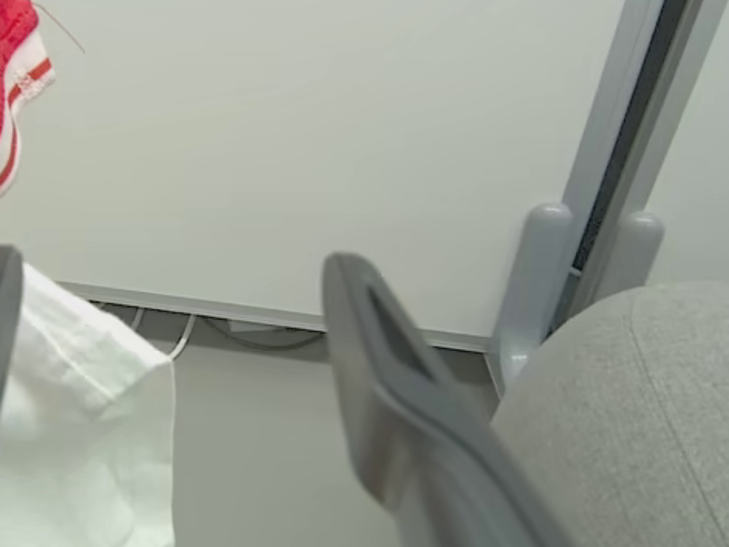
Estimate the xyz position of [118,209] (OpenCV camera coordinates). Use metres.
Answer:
(-0.252, -0.066, 0.746)

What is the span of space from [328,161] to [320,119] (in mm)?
43

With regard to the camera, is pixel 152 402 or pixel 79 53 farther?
pixel 79 53

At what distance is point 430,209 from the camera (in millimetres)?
758

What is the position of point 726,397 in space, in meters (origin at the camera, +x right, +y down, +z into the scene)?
(0.156, 0.054, 0.380)

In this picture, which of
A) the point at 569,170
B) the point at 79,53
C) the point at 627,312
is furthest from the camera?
the point at 569,170

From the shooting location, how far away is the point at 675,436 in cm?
36.7

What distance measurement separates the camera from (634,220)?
2.514 feet

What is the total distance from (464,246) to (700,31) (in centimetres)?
26.5

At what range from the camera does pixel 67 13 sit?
633mm

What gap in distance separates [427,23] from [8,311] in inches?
24.23

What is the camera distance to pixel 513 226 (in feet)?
2.529

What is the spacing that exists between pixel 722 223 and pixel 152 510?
71.7cm

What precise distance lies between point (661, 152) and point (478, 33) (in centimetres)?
19.9

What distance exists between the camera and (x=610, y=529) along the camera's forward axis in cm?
35.6

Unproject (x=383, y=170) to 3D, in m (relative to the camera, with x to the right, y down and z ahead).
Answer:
(0.016, -0.097, 0.733)

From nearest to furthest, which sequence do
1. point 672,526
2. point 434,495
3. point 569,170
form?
point 434,495 < point 672,526 < point 569,170

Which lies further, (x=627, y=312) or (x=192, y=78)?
(x=192, y=78)

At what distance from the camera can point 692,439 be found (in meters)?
0.363

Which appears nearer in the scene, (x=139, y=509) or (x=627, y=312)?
(x=139, y=509)

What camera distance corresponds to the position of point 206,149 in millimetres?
713

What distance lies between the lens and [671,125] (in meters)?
0.720

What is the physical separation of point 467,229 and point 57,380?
2.130ft
